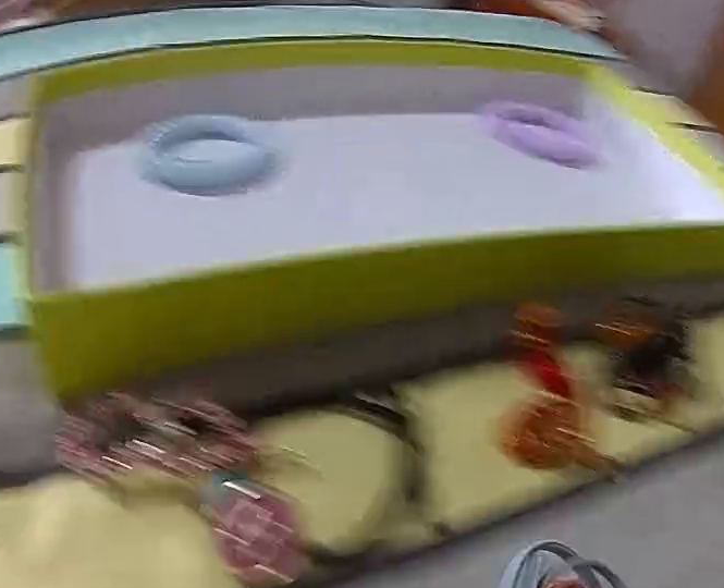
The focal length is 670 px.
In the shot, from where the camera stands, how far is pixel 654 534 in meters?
0.159

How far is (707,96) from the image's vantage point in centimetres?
139.1

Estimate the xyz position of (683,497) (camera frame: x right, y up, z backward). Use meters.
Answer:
(0.092, -0.057, -0.170)

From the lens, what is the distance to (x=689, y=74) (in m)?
1.550

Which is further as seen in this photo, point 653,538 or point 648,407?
point 648,407

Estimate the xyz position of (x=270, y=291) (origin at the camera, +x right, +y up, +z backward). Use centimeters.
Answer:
(-2.4, 0.1, -17.3)

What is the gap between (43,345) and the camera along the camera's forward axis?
0.154m

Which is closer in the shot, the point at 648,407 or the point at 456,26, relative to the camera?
the point at 648,407

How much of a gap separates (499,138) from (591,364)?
0.146 metres

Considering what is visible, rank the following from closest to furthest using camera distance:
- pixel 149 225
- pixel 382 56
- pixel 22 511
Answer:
pixel 22 511 < pixel 149 225 < pixel 382 56

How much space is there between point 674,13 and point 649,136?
1.456 metres

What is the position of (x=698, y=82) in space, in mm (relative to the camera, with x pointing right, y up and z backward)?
(801, 585, -1497)

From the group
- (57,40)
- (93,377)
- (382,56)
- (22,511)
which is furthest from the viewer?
(57,40)

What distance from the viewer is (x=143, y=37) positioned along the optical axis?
0.358 m

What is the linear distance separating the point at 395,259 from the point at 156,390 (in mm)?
73

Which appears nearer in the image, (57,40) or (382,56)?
(382,56)

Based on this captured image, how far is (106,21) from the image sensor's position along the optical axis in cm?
37.1

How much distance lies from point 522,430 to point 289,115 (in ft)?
0.612

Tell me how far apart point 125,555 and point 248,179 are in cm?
15.3

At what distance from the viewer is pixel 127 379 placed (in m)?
0.173

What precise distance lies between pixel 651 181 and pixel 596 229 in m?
0.136

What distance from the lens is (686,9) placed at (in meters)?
1.455

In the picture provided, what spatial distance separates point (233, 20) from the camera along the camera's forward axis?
1.273ft
